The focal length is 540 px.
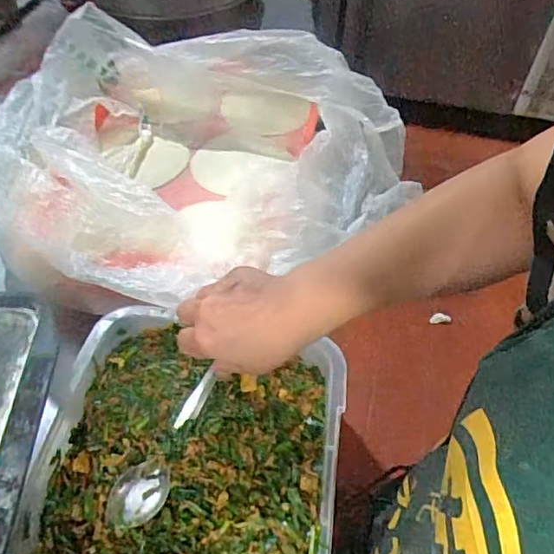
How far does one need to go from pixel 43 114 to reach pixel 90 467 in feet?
1.44

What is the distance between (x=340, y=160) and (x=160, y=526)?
17.56 inches

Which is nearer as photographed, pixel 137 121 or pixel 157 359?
pixel 157 359

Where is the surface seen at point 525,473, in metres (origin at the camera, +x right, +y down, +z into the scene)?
(0.101, 0.080, 0.214)

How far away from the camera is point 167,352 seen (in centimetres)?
51.9

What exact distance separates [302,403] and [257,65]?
46.4cm

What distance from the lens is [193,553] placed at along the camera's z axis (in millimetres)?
450

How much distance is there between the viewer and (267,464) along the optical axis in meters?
0.46

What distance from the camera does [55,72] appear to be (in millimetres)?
692

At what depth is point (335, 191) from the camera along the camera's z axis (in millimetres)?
653

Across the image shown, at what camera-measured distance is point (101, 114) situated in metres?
0.72

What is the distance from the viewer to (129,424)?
485 millimetres

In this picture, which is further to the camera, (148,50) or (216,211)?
(148,50)

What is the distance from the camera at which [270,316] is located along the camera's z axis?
15.71 inches

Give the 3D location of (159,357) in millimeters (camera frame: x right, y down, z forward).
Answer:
(-112, 77, 515)

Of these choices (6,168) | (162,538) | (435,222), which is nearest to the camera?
(435,222)

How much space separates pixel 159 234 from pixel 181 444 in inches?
8.26

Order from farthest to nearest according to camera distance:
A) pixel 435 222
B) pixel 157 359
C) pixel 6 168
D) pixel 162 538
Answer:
pixel 6 168
pixel 157 359
pixel 162 538
pixel 435 222

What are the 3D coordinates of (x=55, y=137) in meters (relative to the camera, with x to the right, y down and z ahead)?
(-0.252, -0.159, 0.619)

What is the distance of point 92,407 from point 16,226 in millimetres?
202

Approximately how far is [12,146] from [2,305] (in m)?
0.24

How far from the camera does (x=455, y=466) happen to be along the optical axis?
0.832ft

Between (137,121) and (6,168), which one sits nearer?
(6,168)
